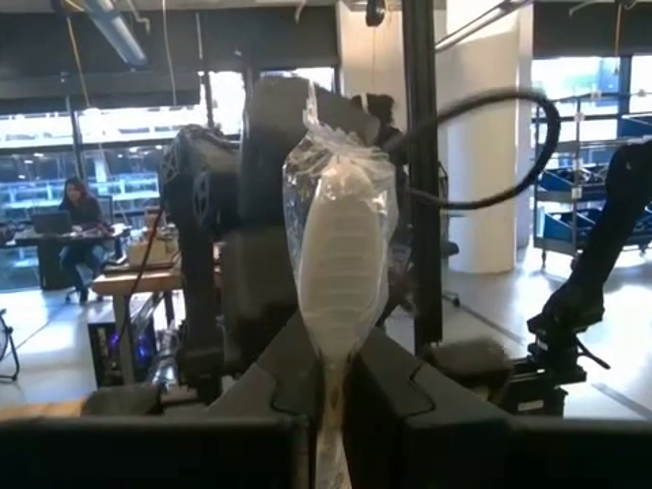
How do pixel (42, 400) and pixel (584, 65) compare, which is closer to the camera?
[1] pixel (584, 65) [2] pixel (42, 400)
2
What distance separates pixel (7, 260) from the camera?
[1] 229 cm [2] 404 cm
2
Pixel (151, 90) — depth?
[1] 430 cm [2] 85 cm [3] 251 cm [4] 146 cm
1
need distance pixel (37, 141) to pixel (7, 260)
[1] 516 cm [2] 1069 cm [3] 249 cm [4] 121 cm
4
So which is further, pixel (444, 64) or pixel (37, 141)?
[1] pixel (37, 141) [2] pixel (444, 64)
2
